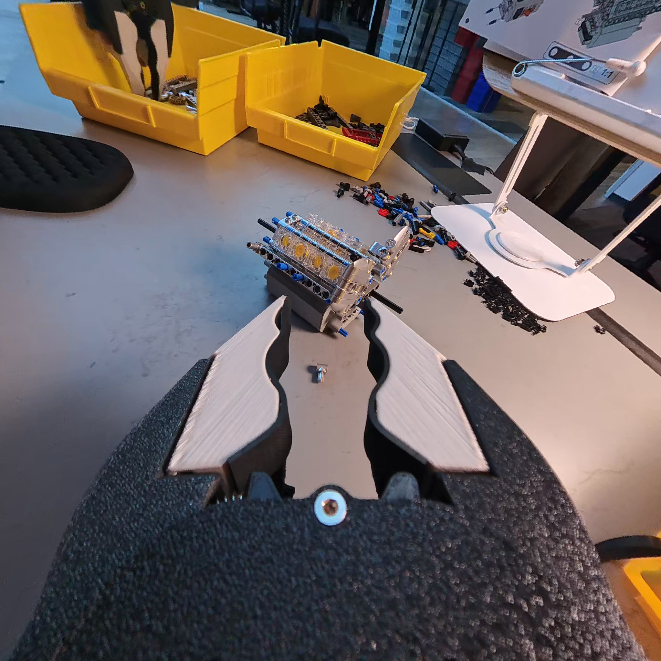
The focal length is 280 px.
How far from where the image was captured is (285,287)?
229 millimetres

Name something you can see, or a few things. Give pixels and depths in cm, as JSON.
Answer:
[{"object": "toy engine model", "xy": [322, 264], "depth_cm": 19.8}, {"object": "small silver pin", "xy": [319, 372], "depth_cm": 21.0}, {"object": "grey table", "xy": [107, 304], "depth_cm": 21.9}]

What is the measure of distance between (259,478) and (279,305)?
0.255 ft

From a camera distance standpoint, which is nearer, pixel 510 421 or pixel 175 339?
pixel 510 421

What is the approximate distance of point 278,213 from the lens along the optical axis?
0.338 meters

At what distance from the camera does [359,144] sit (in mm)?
382

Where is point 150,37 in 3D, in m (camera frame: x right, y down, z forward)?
(-0.248, -0.404, 0.382)

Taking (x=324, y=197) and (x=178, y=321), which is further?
(x=324, y=197)

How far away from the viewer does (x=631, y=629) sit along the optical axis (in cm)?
15.4

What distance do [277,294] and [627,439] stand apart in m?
0.318

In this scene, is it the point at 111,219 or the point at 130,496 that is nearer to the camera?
the point at 130,496

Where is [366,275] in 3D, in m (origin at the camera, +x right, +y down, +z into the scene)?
(0.024, -0.036, 0.183)

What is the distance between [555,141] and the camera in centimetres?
186.2

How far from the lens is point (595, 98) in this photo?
0.775 ft

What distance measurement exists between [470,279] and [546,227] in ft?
0.814

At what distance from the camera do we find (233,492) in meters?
0.066

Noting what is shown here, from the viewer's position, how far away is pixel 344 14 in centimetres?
454.4

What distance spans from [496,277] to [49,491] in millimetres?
414
